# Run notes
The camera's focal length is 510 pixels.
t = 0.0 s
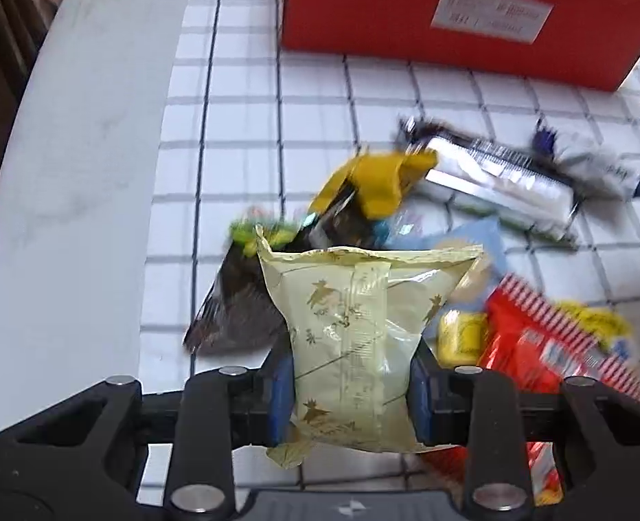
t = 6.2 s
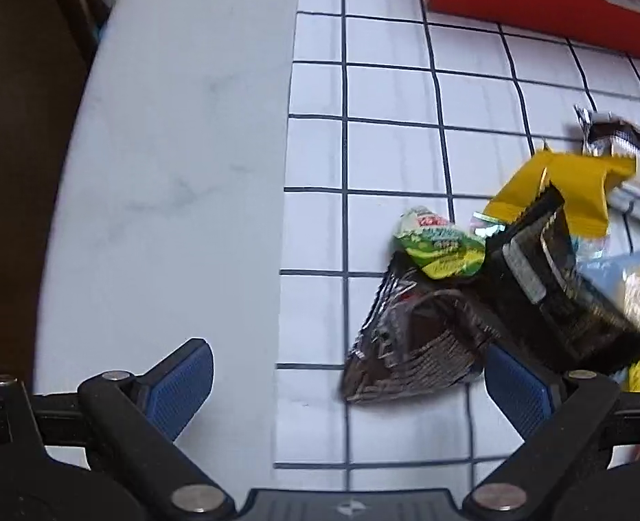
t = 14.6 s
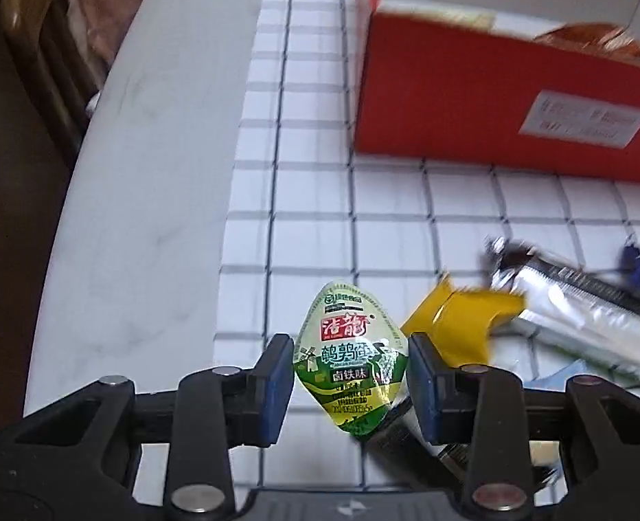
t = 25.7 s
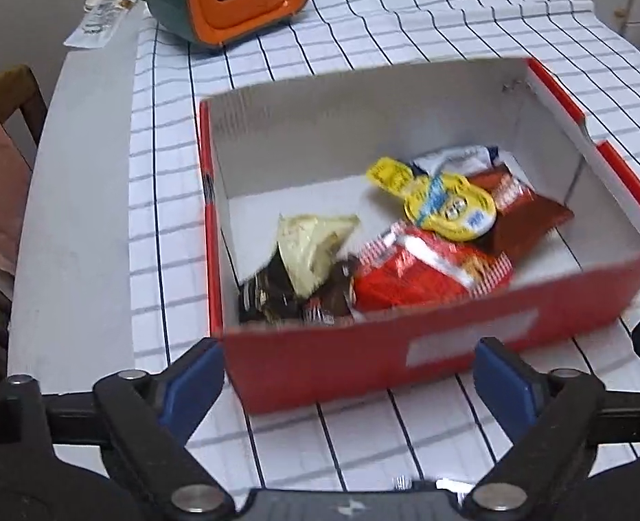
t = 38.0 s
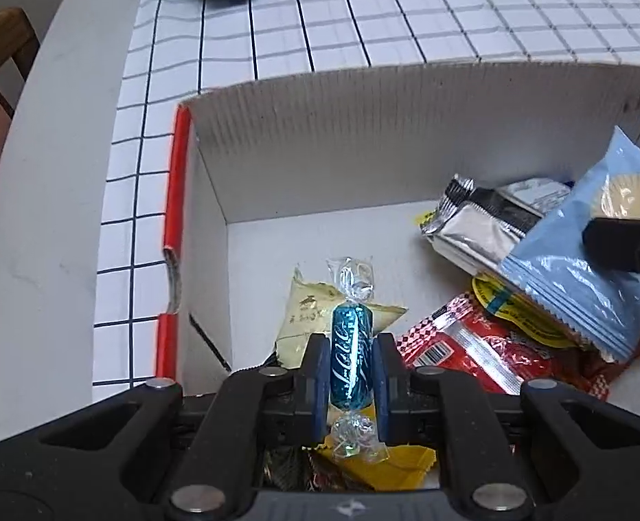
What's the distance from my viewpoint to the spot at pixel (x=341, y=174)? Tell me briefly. 11.8 inches, roughly.
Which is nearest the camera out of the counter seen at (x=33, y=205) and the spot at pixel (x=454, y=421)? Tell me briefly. the spot at pixel (x=454, y=421)
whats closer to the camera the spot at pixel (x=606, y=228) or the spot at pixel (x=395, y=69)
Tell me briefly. The spot at pixel (x=606, y=228) is in front.
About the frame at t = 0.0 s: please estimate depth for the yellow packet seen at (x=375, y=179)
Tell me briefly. The yellow packet seen at (x=375, y=179) sits about 10.1 inches away.
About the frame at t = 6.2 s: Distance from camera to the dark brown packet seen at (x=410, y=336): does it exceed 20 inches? no
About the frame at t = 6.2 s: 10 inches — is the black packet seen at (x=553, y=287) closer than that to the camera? yes
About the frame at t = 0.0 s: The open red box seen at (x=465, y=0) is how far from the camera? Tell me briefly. Estimated at 11.7 inches.
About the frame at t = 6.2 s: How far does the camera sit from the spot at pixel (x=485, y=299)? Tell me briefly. Looks like 7.3 inches.
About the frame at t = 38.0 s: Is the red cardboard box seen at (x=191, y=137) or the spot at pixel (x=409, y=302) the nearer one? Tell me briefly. It looks like the red cardboard box seen at (x=191, y=137) is nearer.
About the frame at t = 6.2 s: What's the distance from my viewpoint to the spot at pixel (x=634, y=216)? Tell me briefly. That's 8.9 inches.
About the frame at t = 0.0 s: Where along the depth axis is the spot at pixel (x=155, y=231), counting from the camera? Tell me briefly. Approximately 10.7 inches.
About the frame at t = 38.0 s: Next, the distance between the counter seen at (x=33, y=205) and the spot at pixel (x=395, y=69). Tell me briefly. Close to 11.5 inches.
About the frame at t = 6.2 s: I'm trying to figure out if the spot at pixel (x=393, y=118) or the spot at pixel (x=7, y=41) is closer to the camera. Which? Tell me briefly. The spot at pixel (x=393, y=118), by the look of it.
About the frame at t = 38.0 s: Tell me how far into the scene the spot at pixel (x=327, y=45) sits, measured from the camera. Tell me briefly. The spot at pixel (x=327, y=45) sits about 16.6 inches away.
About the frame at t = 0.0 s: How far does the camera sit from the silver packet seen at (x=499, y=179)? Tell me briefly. Roughly 11.3 inches from the viewpoint.
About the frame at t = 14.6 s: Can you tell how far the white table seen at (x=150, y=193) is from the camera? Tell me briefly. Roughly 12.2 inches.
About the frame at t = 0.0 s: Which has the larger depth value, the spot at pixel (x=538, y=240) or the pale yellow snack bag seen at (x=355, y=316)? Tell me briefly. That's the spot at pixel (x=538, y=240).
